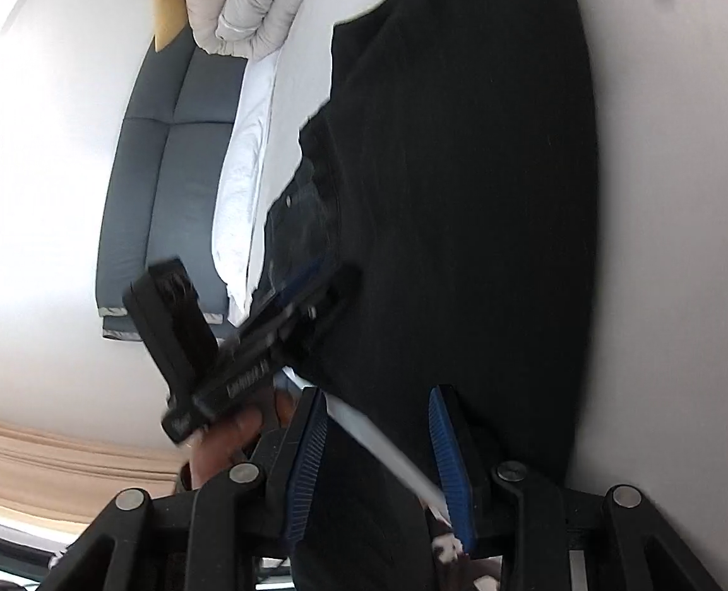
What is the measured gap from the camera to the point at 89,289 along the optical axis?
5.443ft

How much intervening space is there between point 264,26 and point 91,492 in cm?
188.4

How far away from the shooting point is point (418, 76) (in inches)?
6.32

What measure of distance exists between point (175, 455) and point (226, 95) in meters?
1.804

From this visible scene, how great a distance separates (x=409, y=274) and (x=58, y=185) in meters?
2.254

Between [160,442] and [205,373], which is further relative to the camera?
[160,442]

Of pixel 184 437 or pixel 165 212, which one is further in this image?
pixel 165 212

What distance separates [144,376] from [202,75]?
1.577 metres

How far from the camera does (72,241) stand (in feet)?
5.287

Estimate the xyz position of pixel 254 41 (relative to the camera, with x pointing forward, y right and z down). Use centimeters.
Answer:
(116.8, -41.0, -93.0)

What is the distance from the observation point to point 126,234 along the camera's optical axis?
5.125ft

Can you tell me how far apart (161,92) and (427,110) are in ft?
6.671

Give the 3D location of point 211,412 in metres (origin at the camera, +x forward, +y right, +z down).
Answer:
(0.233, -0.100, 0.076)

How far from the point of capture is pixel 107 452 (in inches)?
58.73

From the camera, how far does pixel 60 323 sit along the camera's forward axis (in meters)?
1.599

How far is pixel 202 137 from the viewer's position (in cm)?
163.5

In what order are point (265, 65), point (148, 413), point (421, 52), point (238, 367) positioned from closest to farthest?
1. point (421, 52)
2. point (238, 367)
3. point (265, 65)
4. point (148, 413)

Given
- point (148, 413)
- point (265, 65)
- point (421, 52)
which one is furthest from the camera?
point (148, 413)

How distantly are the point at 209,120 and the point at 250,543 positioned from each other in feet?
6.426

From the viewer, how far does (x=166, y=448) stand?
1.801 m

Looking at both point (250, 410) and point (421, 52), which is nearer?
point (421, 52)

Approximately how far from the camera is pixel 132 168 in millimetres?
1562

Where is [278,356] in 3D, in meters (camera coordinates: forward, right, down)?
(0.234, -0.053, 0.037)
